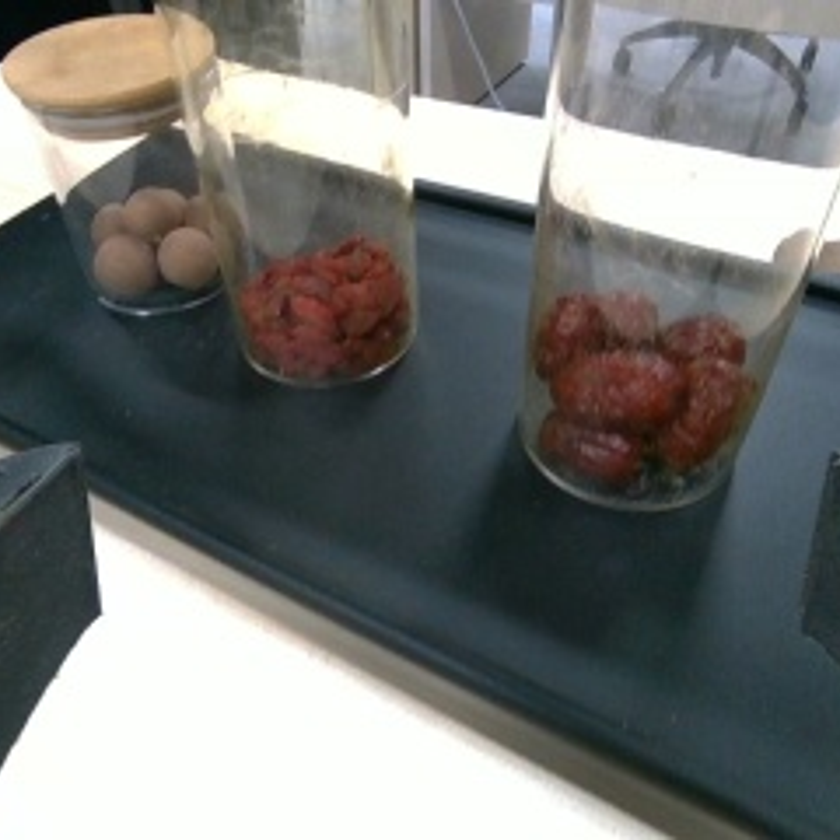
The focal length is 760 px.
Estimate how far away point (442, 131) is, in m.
0.407
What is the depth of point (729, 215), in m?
0.152
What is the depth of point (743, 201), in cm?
14.9
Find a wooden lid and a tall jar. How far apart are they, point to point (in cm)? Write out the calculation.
Wooden lid: pixel (92, 68), depth: about 24.0 cm
Tall jar: pixel (712, 92), depth: about 13.6 cm
Difference across the image: about 15.9 cm
Depth difference = 24.0 - 13.6 = 10.4 cm
Distance = sqrt(difference across the image^2 + depth difference^2) = sqrt(15.9^2 + 10.4^2) = 19.0 cm
